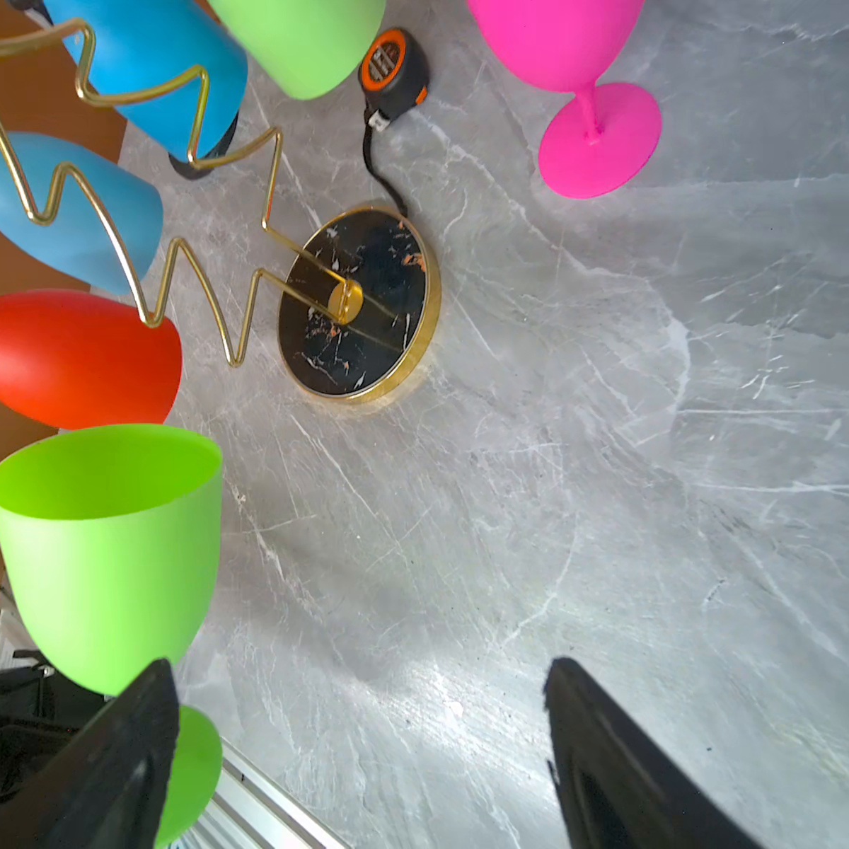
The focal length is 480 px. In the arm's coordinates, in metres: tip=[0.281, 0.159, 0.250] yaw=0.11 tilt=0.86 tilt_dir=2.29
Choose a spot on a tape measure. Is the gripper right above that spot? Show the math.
Tape measure: pixel (394, 72)
Where the gripper would land: (581, 577)
Error right in the picture ~ -0.102 m
Error up in the picture ~ 0.359 m
Picture right, in the arm's axes = (cos(yaw), sin(yaw)) = (cos(0.11), sin(0.11)) = (0.994, 0.110)
Picture up, in the arm's axes = (-sin(yaw), cos(yaw)) = (-0.110, 0.994)
Move = error right * picture right + error up * picture up = -0.102 * (0.994, 0.110) + 0.359 * (-0.110, 0.994) = (-0.141, 0.346) m
Goal = tip + move = (0.281, 0.159) + (-0.141, 0.346) = (0.140, 0.505) m
Length of the move = sqrt((-0.141)**2 + 0.346**2) = 0.374 m
Lined up (within 0.02 m)? 0.374 >= 0.02, so no
